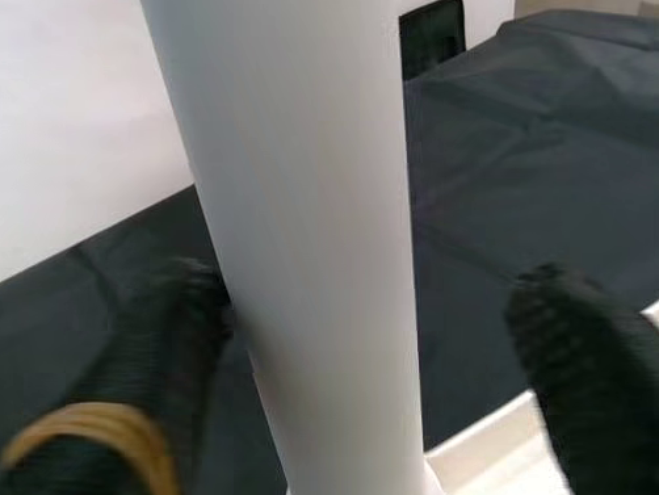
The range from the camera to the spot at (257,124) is 0.07 meters.
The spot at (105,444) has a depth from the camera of 0.06 meters.
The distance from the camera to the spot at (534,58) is 0.62 meters.
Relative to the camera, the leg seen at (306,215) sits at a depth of 0.08 meters.
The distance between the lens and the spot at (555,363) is 0.08 meters.
